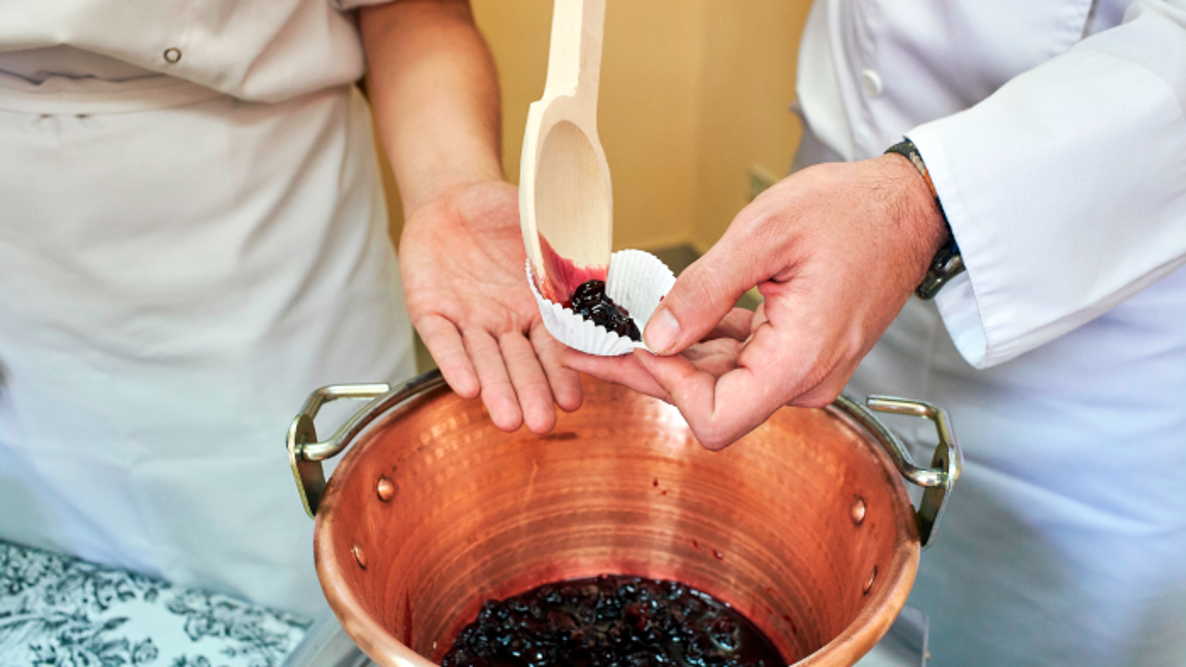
Which lies at the greater depth: pixel (0, 359) or the wristwatch? Answer: Pixel (0, 359)
Can you tell me whether pixel (742, 259) or the white paper cupcake liner is closer to the camera? Answer: Pixel (742, 259)
In the actual world, the wristwatch at (949, 249) is how far from the white paper cupcake liner at (624, 292)? Answer: 0.140 m
